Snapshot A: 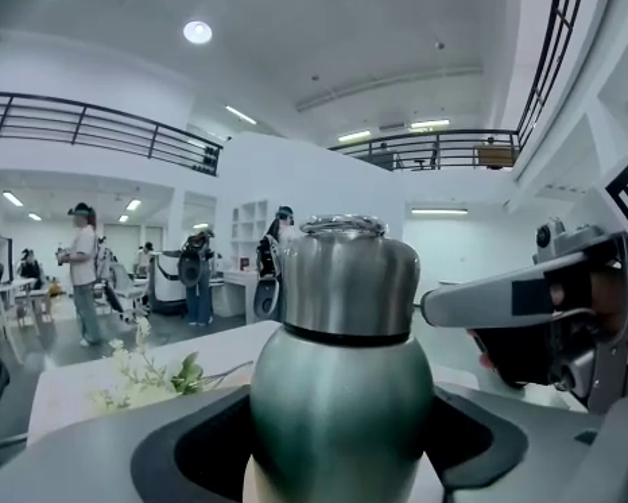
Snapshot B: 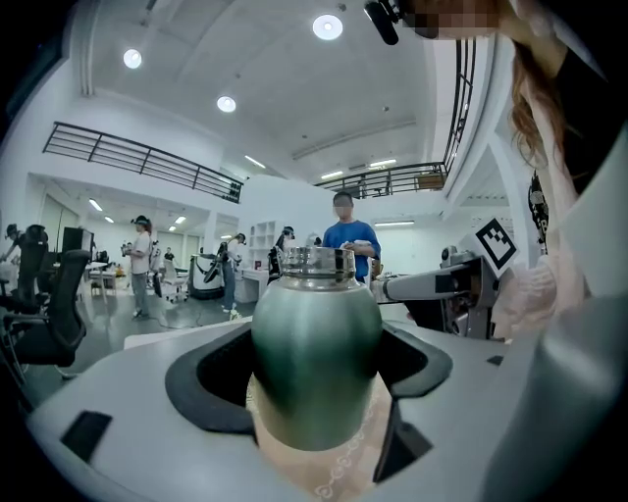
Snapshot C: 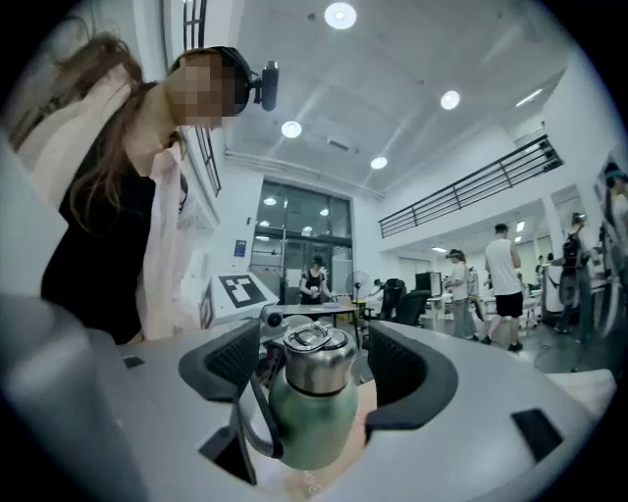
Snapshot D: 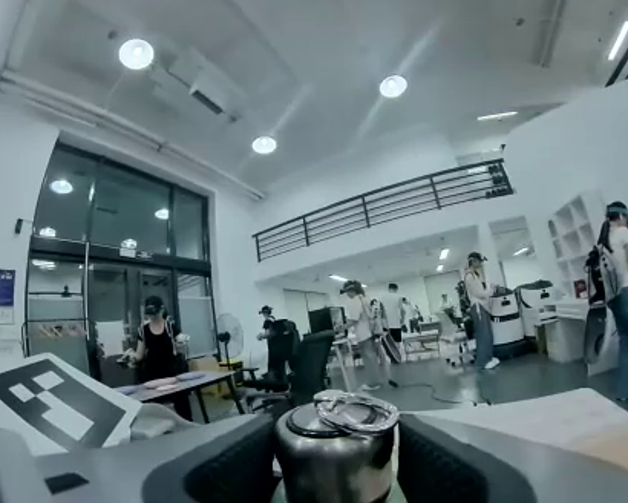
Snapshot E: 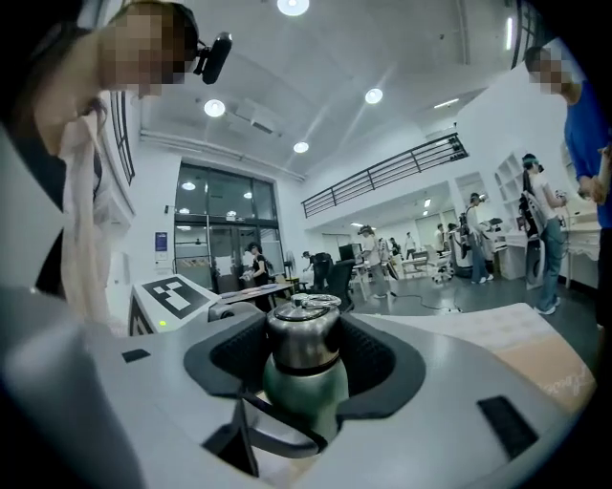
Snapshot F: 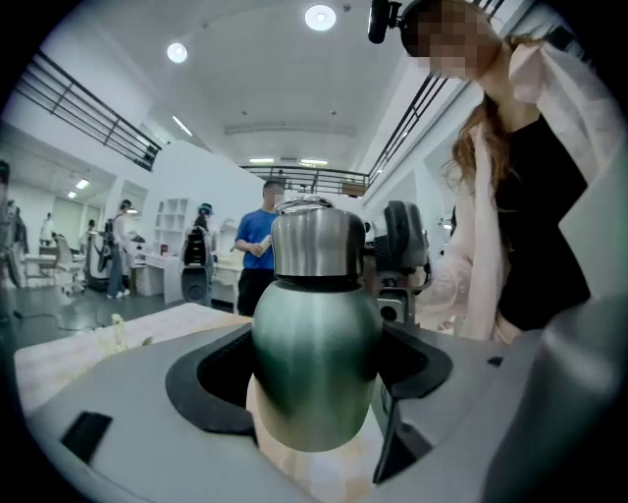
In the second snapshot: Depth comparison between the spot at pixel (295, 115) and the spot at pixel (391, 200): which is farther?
The spot at pixel (295, 115) is the farther one.
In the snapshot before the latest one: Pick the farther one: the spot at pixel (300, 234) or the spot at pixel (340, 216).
The spot at pixel (300, 234), by depth.
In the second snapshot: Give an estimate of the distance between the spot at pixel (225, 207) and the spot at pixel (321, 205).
Just about 3.15m.
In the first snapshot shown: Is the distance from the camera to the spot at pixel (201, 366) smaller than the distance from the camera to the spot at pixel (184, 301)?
Yep
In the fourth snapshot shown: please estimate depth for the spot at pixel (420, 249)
Depth: 4.95m.
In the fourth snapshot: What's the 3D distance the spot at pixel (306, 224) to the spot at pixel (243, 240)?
approx 1.74m
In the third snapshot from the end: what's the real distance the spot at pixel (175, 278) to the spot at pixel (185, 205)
Around 1.80m.
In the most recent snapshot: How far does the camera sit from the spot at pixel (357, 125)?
4.55m from the camera.
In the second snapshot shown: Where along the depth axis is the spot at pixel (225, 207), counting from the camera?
It's roughly 4.09m from the lens.
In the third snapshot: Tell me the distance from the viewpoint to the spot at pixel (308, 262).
It's 4.73m away.
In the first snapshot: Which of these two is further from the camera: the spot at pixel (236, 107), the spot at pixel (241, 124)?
The spot at pixel (241, 124).
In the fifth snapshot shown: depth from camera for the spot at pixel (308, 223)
Looks like 6.14m.
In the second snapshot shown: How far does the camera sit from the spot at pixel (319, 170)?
The camera is 7.46m from the spot at pixel (319, 170).
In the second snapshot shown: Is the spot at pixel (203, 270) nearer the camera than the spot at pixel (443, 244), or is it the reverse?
That's the spot at pixel (203, 270).
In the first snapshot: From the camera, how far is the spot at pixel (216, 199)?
About 4.63m.
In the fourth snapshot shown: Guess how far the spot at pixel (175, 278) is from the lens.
It's roughly 4.29m from the lens.
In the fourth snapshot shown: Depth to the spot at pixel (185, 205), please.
About 5.16m from the camera.
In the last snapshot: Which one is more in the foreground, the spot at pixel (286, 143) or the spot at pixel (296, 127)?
The closer one is the spot at pixel (296, 127).
